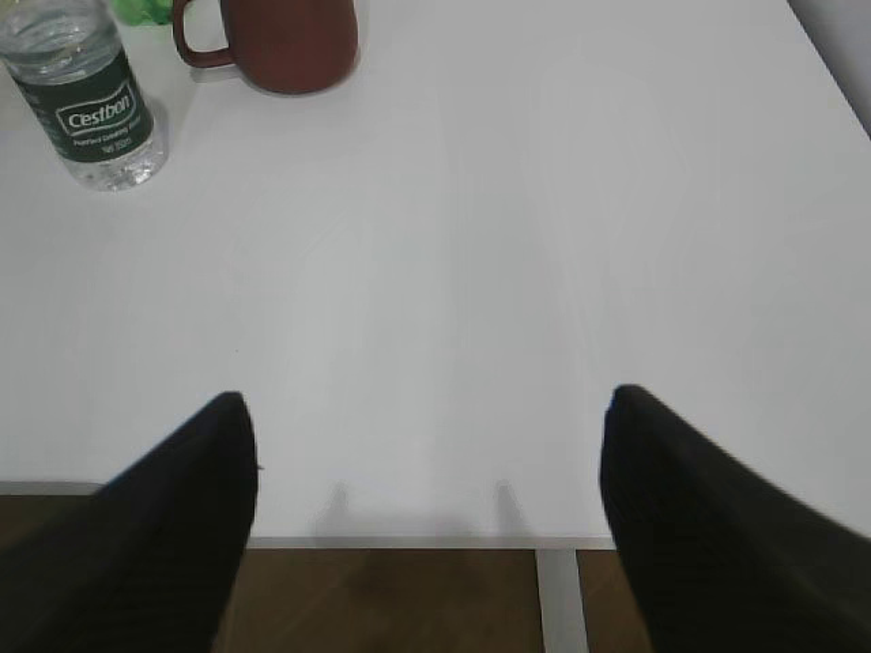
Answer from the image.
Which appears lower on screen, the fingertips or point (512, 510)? In the picture, point (512, 510) appears lower than the fingertips.
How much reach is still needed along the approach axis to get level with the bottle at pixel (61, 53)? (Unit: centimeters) Still 26.6 cm.
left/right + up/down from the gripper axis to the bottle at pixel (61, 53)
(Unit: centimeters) Shift 18.1 cm left and 4.7 cm up.
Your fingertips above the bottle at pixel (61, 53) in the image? No.
